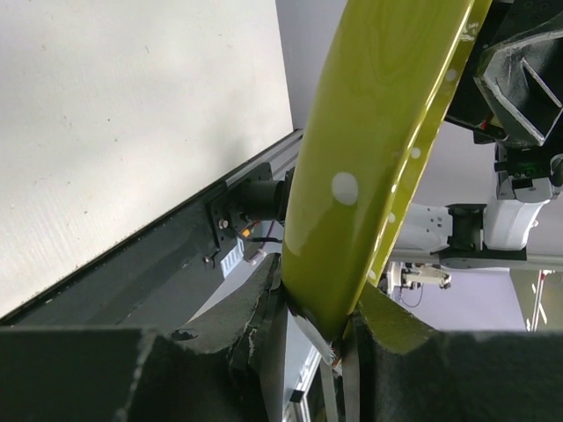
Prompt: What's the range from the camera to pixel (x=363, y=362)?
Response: 6.9 cm

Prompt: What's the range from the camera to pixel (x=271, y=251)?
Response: 67.4 cm

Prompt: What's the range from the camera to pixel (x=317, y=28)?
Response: 72.3 cm

